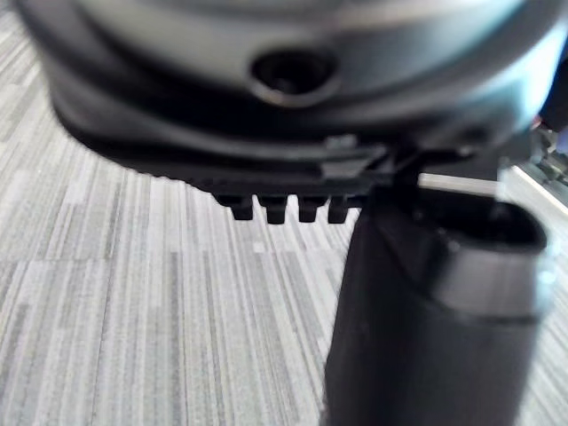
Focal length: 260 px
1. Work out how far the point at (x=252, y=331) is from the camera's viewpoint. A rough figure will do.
~21 inches
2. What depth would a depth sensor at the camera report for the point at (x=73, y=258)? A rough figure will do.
~20 inches
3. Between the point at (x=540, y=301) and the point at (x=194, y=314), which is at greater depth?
the point at (x=194, y=314)
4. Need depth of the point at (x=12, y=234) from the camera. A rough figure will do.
~19 inches
